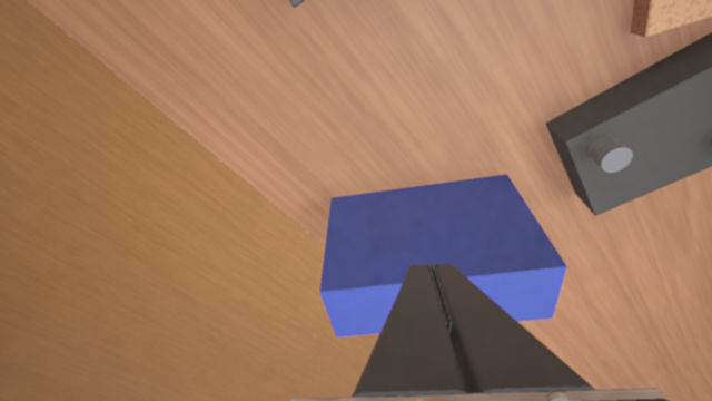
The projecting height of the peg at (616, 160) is 1.8 cm.
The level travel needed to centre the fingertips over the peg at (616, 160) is 12.3 cm.
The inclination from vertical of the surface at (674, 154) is 90 deg.
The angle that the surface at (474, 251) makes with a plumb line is 0 deg.
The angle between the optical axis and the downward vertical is 36 deg.
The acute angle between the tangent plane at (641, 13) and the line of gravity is 0 deg.
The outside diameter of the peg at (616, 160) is 1.7 cm.
